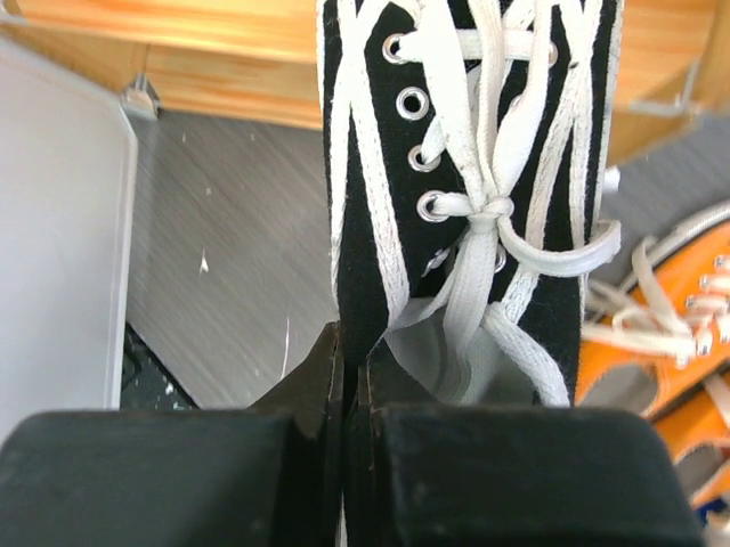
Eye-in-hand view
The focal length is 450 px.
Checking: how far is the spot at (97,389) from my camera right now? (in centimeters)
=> 40.9 cm
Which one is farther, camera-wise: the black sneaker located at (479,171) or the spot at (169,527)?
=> the black sneaker located at (479,171)
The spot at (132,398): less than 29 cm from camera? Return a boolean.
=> false
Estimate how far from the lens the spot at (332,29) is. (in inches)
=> 4.4 in
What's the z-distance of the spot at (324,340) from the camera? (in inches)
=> 4.9 in
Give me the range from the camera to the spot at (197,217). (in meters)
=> 0.424 m
